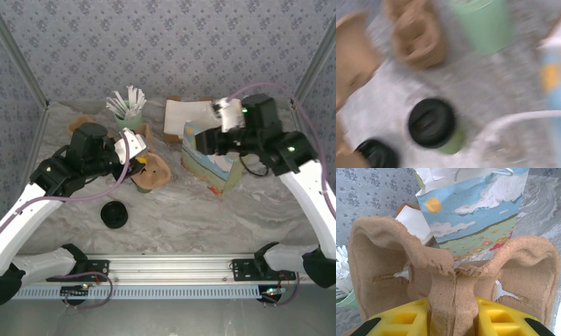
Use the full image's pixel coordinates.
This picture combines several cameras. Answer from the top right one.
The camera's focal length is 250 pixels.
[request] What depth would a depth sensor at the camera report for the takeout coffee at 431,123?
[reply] ~15.3 inches
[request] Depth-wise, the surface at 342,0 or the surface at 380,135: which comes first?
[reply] The surface at 380,135
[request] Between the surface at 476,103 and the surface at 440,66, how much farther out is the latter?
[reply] ~3.1 inches
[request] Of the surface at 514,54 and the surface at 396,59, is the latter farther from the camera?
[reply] Yes
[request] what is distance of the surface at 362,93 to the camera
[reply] ~25.2 inches
